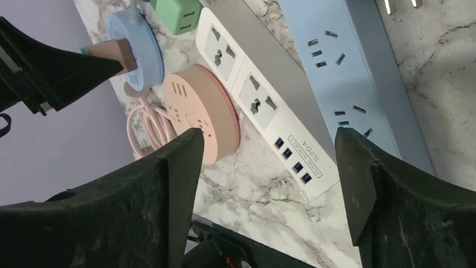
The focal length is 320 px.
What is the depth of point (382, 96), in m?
0.157
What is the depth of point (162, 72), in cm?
41.7
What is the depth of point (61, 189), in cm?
62.8
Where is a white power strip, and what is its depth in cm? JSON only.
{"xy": [263, 78], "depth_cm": 21.4}
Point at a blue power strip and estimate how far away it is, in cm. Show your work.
Location: (330, 12)
Edge pixels: (302, 60), (383, 28)
Apparent size = sqrt((383 - 302)^2 + (60 - 28)^2) = 87 px
True size ≈ 4.7 cm
Depth = focal length * true size / apparent size = 320 * 4.7 / 87 = 17.3 cm
